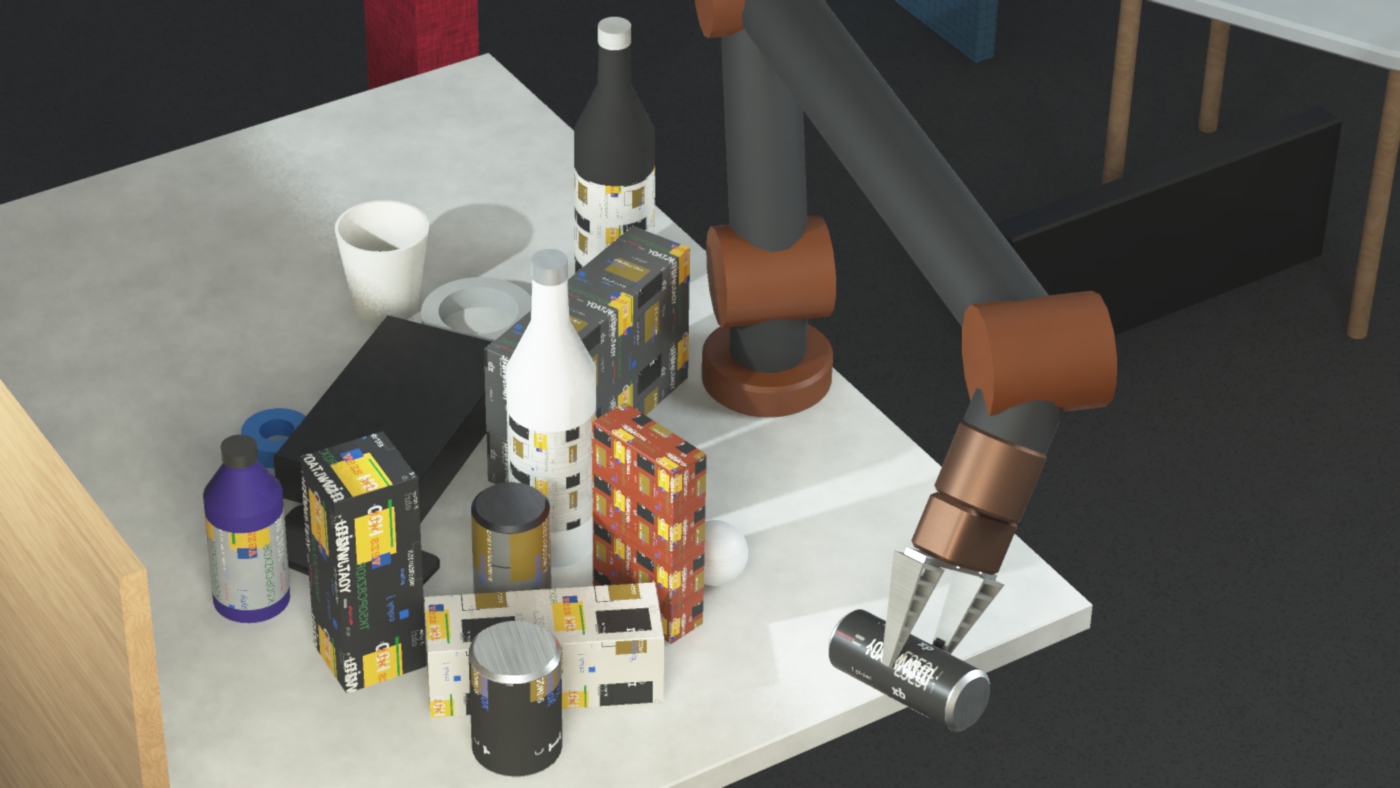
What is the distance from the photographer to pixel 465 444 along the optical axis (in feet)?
9.982

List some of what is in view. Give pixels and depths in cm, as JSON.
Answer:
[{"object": "cup", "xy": [383, 257], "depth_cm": 315.7}, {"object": "bottle", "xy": [246, 536], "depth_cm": 281.8}]

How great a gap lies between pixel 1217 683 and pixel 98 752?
6.390 ft

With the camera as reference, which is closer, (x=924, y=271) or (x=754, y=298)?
(x=924, y=271)

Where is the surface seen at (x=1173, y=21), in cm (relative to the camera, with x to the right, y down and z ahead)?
(74.5, -58.6, 532.0)

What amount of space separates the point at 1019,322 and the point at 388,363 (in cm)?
69.5

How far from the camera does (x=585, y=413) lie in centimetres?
285.5

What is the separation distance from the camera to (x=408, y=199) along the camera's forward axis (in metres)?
3.389

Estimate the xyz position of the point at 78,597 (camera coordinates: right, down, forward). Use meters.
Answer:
(-0.436, 0.143, 2.372)

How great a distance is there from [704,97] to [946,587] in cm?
228.9

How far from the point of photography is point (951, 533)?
2665mm

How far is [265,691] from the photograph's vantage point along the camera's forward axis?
2.808 meters

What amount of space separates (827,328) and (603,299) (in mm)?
1673

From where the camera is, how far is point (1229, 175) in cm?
459.8

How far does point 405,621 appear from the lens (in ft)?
9.163

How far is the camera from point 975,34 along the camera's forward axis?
517.9cm

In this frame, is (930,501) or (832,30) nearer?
(930,501)

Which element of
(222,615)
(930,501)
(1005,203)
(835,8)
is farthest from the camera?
(835,8)
